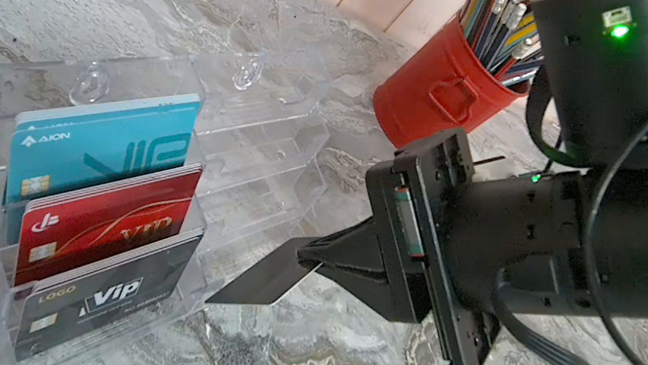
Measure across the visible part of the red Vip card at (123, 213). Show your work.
Physical size: about 8.1 cm
Edges: (19, 245), (194, 192)
Size in pixels = sqrt((194 - 19)^2 + (245 - 192)^2) = 183 px
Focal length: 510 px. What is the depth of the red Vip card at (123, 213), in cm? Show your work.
Depth = focal length * physical size / size in pixels = 510 * 8.1 / 183 = 22.6 cm
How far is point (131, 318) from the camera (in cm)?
27.7
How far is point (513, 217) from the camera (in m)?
0.215
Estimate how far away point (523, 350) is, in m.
0.468
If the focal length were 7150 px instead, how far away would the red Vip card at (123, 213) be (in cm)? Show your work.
Depth = focal length * physical size / size in pixels = 7150 * 8.1 / 183 = 316.5 cm
